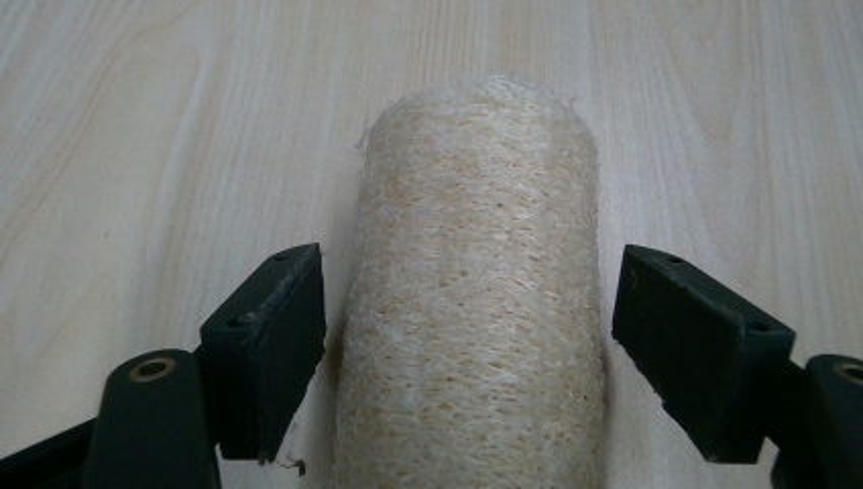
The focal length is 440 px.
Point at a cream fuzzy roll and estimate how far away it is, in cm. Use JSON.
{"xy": [471, 384], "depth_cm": 6.2}
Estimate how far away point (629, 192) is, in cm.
12.5
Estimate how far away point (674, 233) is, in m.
0.121
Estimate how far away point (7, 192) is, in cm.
12.4
